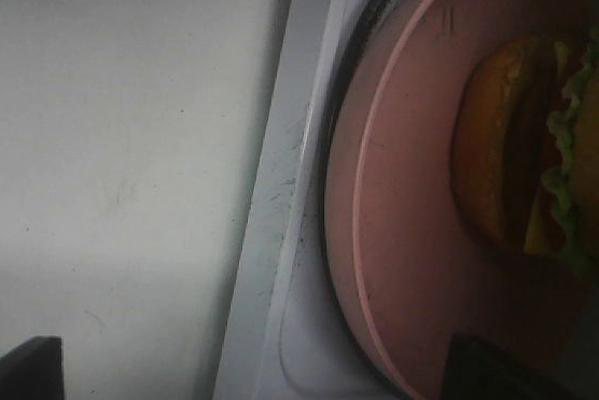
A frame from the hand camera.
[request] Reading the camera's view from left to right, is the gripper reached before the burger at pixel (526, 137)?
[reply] Yes
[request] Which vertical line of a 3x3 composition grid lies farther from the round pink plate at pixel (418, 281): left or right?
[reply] Left
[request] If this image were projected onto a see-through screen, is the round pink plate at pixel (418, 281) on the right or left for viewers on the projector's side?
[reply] Right
